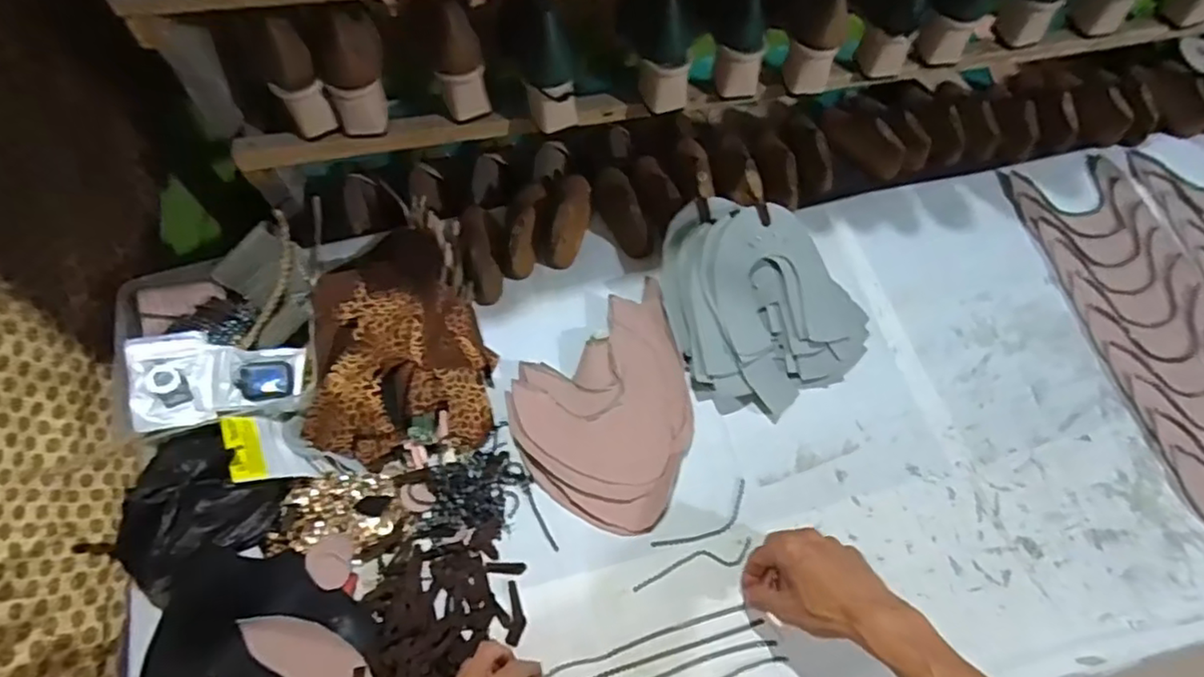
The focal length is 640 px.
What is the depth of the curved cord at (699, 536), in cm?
67.1
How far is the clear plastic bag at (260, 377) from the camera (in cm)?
67.8
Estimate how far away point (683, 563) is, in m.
0.638
